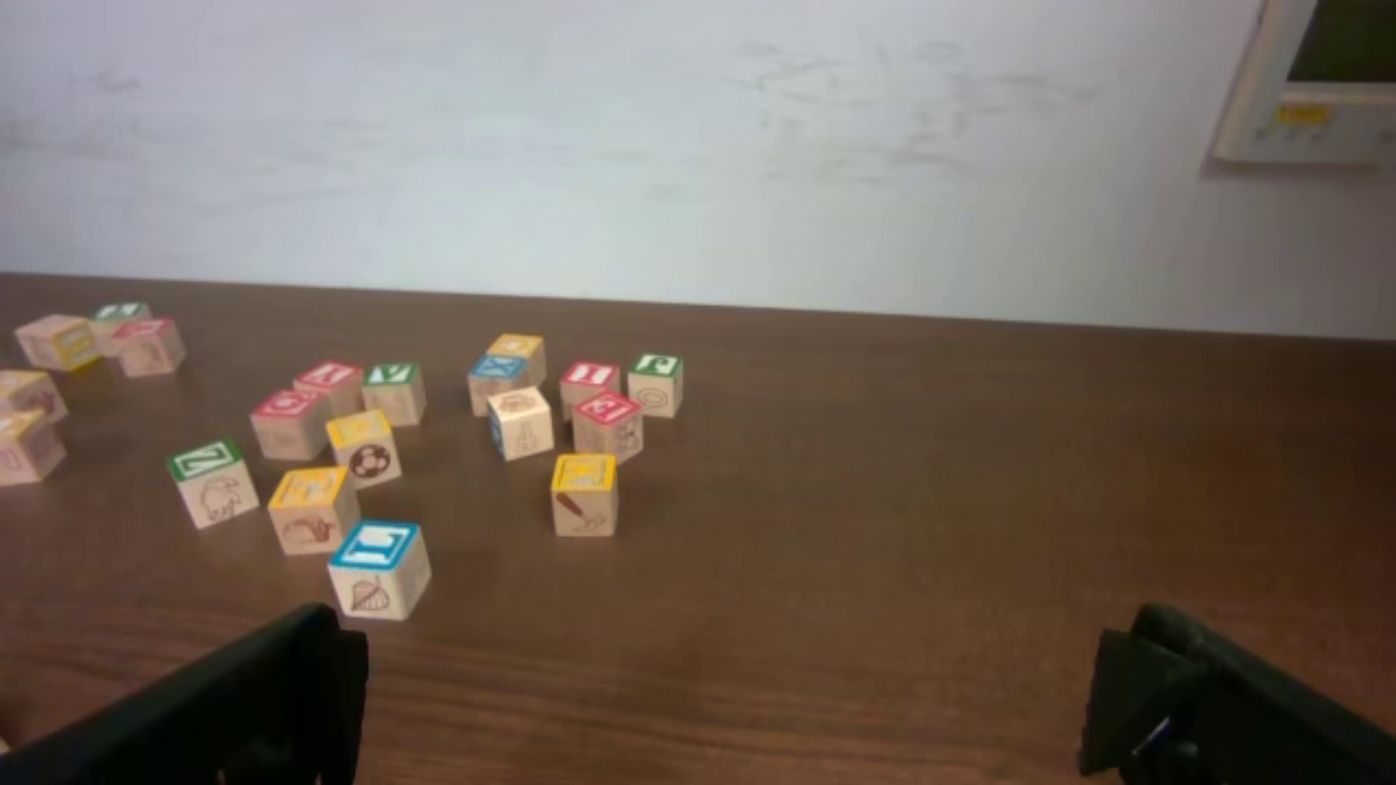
<question>Find a blue-topped block. Give the pixel, then the depth in centimetres.</question>
<answer>[380, 559], 30.6 centimetres</answer>
